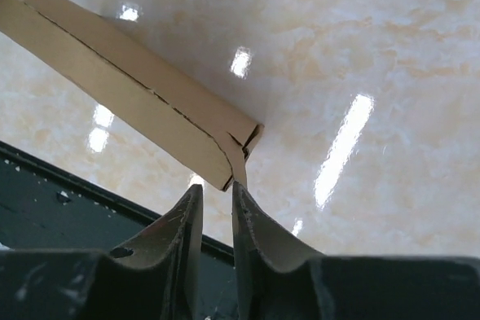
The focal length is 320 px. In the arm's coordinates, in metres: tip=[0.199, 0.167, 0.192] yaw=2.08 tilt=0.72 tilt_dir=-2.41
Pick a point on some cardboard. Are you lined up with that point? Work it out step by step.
Cardboard: at (206, 133)
Going straight down, the gripper lands at: (232, 165)
Offset right in the picture ≈ -0.016 m
Offset up in the picture ≈ 0.019 m
Picture right, in the arm's axes = (cos(yaw), sin(yaw)) = (cos(2.08), sin(2.08)) = (-0.487, 0.873)
Picture up, in the arm's axes = (-sin(yaw), cos(yaw)) = (-0.873, -0.487)
Move = offset right · picture right + offset up · picture up = -0.016 · (-0.487, 0.873) + 0.019 · (-0.873, -0.487) = (-0.009, -0.023) m
Target = tip + move = (0.199, 0.167) + (-0.009, -0.023) = (0.190, 0.144) m
Distance to move = √((-0.009)² + (-0.023)²) = 0.025 m
Lined up (within 0.02 m)? 0.025 ≥ 0.02, so no
